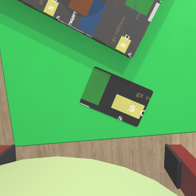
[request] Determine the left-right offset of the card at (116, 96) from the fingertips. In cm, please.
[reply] right: 2.5 cm
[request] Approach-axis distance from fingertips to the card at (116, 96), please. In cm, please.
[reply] about 13.4 cm
